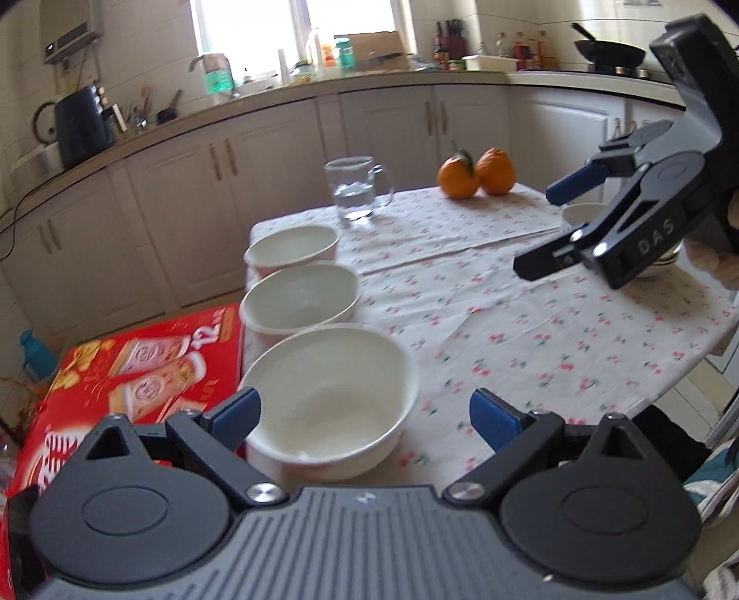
Along the camera's viewing axis, the cherry-print tablecloth at (531, 332) is 11.3in out.
Comparing the spot at pixel (485, 355) with the red carton at (139, 369), the nearer to the camera is the spot at pixel (485, 355).
The z-distance from the camera to the spot at pixel (510, 395) is 9.2in.
From where the picture was taken, the spot at pixel (399, 59) is about 54.0in away.
